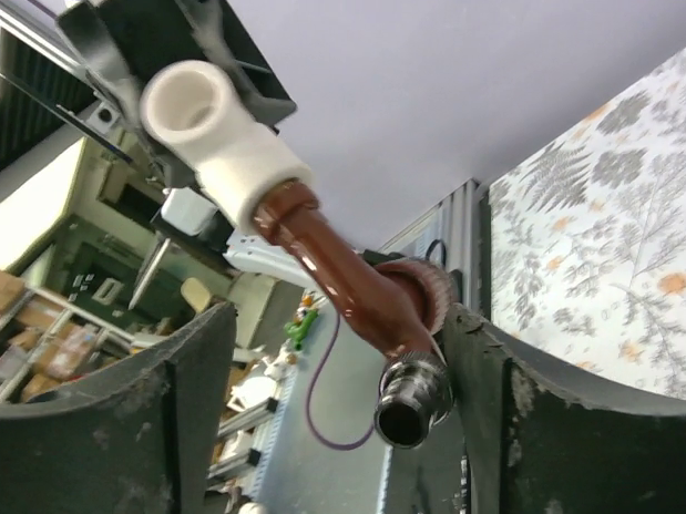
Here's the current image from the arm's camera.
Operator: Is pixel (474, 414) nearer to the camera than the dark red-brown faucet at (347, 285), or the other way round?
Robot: pixel (474, 414)
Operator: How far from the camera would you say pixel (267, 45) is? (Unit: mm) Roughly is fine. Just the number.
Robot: 681
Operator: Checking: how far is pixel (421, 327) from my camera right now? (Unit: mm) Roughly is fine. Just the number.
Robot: 149
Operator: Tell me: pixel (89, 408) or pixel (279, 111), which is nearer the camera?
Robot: pixel (89, 408)
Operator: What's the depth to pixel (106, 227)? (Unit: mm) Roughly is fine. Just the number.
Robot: 4475
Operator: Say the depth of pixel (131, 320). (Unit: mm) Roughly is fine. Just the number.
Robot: 4344
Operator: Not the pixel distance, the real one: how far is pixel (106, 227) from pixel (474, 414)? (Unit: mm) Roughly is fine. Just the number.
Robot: 5026
